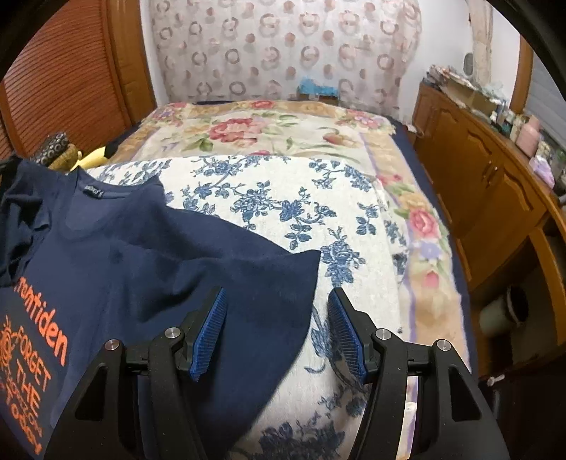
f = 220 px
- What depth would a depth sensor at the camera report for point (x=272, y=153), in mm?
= 729
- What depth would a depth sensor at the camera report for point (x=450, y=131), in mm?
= 947
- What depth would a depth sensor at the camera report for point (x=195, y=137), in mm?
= 859
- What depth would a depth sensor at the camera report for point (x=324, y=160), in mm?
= 213
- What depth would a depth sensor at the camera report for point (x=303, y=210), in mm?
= 172
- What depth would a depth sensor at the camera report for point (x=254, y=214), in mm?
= 170
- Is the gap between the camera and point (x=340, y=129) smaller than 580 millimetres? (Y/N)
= N.
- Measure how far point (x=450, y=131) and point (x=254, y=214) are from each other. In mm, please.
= 1518
